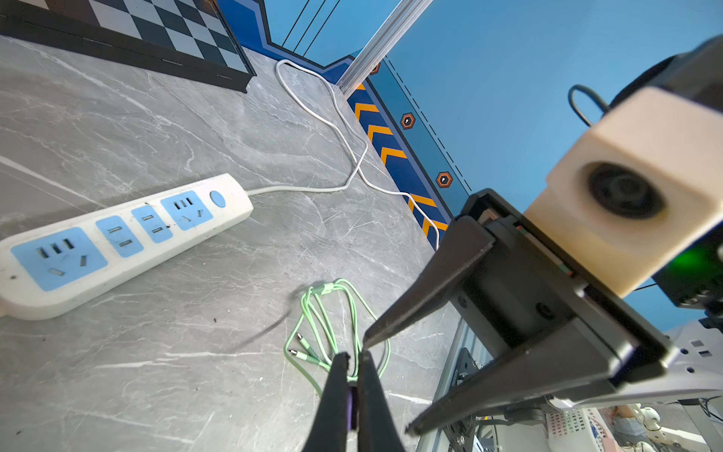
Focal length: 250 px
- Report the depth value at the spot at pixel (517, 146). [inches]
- 24.9 in
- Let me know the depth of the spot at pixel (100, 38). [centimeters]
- 26.8 cm
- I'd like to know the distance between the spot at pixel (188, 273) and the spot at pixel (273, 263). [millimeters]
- 95 mm
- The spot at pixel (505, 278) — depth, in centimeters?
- 13.4 cm
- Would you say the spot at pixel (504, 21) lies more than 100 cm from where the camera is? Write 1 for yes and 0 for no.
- 0
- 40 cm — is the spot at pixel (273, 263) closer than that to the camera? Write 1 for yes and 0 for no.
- 1
